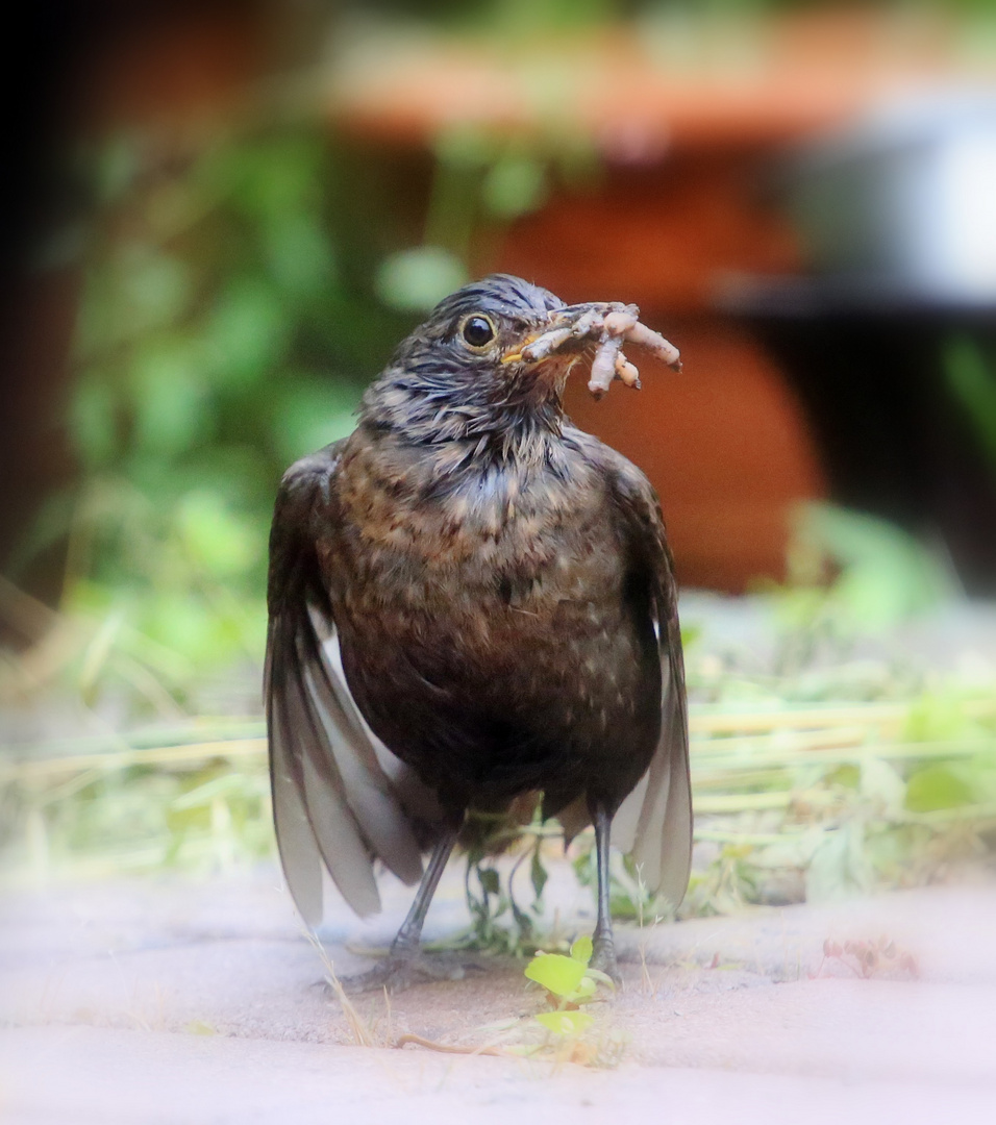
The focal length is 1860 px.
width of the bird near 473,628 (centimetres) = 9.6
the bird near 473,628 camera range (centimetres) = 42.7
